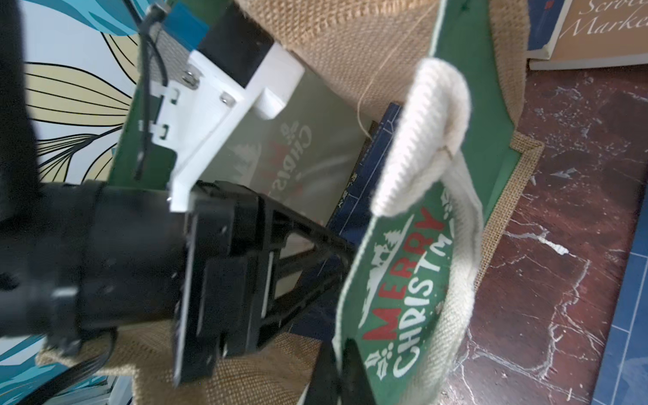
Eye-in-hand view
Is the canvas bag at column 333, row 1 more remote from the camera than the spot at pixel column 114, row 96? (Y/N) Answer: N.
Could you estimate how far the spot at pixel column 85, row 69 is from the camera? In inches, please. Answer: About 14.2 inches.
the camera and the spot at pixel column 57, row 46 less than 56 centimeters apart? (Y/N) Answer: Y.
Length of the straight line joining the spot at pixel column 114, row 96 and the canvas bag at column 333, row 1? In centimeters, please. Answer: About 40.2 centimeters.
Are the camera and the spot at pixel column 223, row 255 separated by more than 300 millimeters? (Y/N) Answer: N.
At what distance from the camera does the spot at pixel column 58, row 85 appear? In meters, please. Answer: About 0.352 meters.
